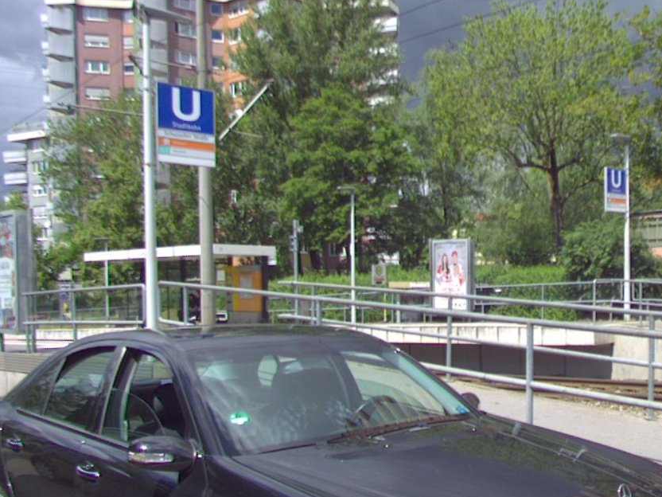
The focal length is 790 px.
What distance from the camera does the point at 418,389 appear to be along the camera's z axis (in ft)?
14.1

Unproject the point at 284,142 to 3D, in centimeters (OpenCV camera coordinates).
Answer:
(-283, -675, 5474)

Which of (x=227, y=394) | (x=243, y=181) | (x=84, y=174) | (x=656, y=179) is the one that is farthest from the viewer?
(x=84, y=174)

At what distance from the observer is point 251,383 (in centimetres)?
479

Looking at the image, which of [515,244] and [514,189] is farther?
[515,244]

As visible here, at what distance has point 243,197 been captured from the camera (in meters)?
53.1

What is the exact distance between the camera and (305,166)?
52285mm

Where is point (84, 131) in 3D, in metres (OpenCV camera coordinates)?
(-19.25, -8.99, 69.10)

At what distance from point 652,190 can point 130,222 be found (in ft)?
132

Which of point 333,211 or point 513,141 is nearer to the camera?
point 513,141

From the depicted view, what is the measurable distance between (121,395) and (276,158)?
2416 inches

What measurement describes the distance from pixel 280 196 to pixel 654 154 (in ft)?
127

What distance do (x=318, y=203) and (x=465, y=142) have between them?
1592 cm

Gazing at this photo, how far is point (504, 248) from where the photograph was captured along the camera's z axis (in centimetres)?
4615

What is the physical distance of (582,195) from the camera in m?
44.0

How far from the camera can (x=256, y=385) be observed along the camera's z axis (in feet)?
15.7

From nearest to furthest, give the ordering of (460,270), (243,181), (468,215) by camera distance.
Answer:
1. (460,270)
2. (243,181)
3. (468,215)

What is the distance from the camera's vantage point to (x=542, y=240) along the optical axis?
44204mm

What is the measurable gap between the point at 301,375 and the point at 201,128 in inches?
227

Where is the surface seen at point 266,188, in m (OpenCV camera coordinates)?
(-4.39, -4.14, 59.07)

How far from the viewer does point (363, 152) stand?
5076cm

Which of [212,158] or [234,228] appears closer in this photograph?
[212,158]

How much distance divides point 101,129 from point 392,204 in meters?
29.3
